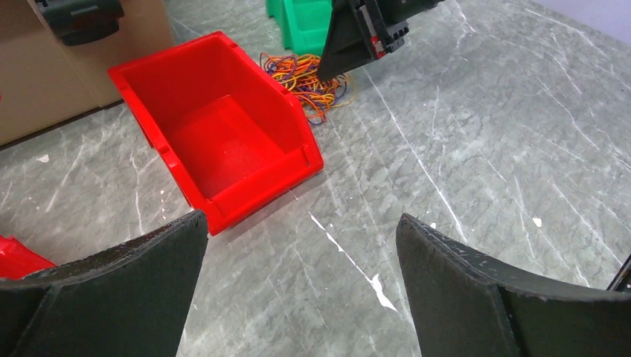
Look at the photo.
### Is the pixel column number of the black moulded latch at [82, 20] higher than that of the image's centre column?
no

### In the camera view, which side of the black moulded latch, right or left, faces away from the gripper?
left

